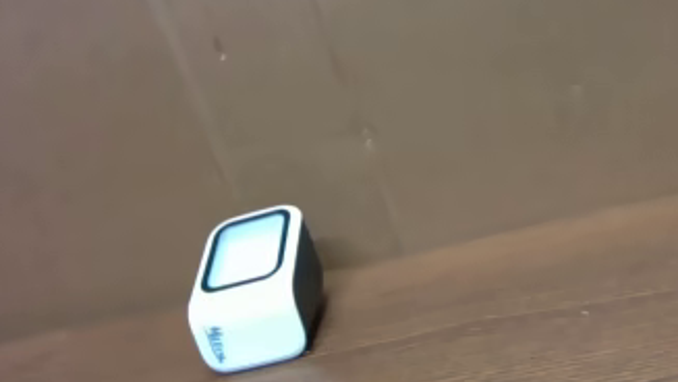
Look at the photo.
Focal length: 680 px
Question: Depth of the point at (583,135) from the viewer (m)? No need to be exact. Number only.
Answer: 0.58

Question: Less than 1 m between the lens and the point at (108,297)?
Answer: yes

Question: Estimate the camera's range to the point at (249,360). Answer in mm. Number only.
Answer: 550

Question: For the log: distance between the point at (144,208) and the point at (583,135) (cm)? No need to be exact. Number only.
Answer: 44

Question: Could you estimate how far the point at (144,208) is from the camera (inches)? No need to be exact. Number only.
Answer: 29

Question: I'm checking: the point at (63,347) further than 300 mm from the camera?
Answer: yes

